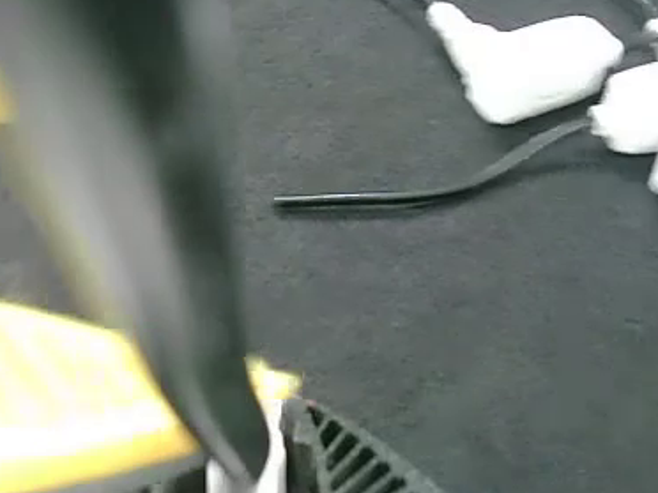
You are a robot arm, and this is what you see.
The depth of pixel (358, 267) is 12 inches.
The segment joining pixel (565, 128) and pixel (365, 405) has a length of 6 inches.
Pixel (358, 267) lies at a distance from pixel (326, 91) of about 3 inches.
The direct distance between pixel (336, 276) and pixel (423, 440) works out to 3 inches.
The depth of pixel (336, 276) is 12 inches.
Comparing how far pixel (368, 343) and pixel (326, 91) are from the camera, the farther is pixel (326, 91).
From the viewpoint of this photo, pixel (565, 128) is 13 inches away.
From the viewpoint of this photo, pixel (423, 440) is 11 inches away.
